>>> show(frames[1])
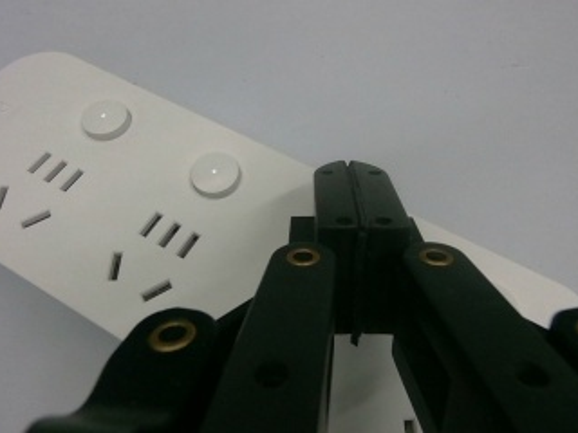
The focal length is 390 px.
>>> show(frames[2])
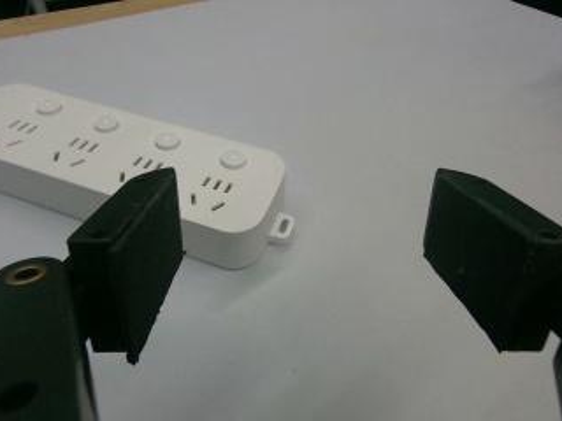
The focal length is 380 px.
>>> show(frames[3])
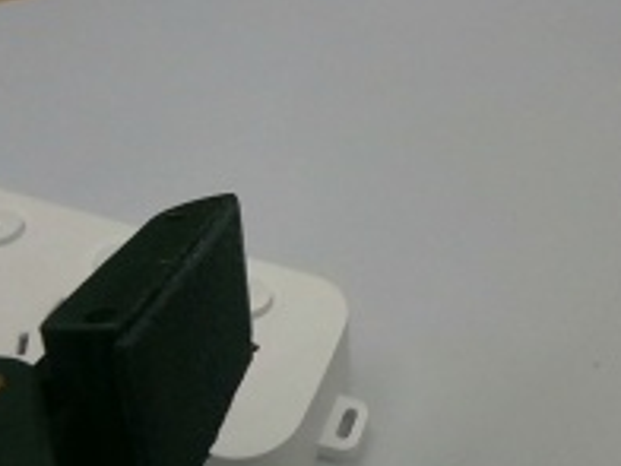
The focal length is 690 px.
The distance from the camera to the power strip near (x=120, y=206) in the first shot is 116 mm.
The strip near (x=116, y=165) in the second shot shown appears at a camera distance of 209 mm.
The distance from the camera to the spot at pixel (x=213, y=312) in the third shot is 96 mm.
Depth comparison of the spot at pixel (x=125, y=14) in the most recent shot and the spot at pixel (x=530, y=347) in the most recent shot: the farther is the spot at pixel (x=125, y=14) in the most recent shot.
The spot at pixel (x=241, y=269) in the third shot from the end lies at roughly 106 mm from the camera.
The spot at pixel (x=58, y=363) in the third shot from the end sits 128 mm from the camera.
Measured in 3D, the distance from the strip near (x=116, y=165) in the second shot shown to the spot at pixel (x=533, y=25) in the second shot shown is 563 mm.
